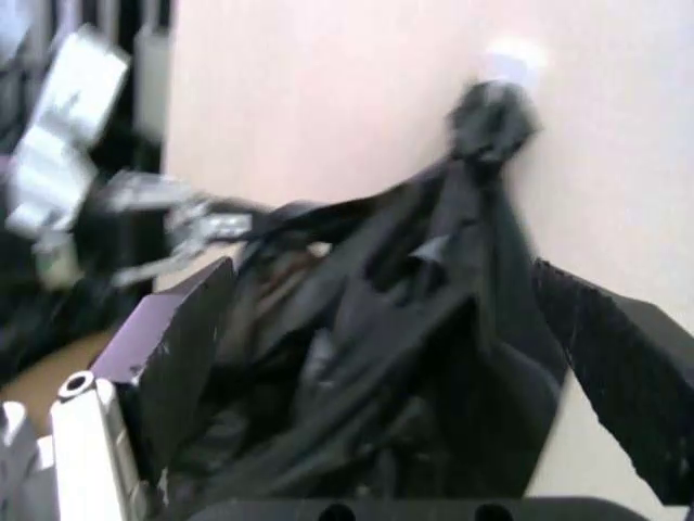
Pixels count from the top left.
Query: Checking: how far is the spot at [663, 287] from my camera right now (cm)? Roughly is fine.
Result: 32 cm.
Query: What's the distance to the spot at [483, 152] from the camera position (cm)? Roughly is fine.
Result: 35 cm.
Query: Check whether the distance from the camera to the spot at [513, 121] exceeds 70 cm. True or false?
Result: False.
Query: How far is it from the spot at [483, 152] over to the spot at [513, 121] (cm)? Roughly is fine.
Result: 4 cm.
Query: please estimate depth for the spot at [461, 180]
I need it in cm. Roughly is fine.
Result: 35 cm.
Query: I need the actual distance from the spot at [438, 129] to the spot at [663, 287], not the on-screen one. I need it in cm. Roughly is fine.
Result: 24 cm.
Query: What is the depth value of the spot at [145, 86] (cm)? Roughly is fine.
Result: 103 cm.
